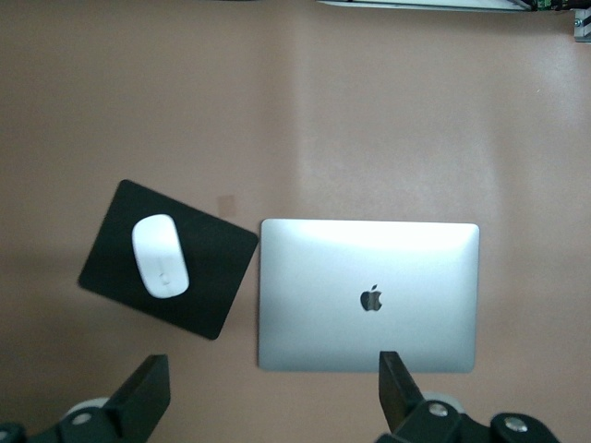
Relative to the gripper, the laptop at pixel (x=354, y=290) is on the right.
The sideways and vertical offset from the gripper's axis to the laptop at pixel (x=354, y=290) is 3.4 in right and 2.2 in down.
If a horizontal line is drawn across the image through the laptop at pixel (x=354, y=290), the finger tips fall below it.
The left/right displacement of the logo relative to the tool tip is 4.3 in right.
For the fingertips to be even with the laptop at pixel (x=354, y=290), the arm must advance 12.9 in.
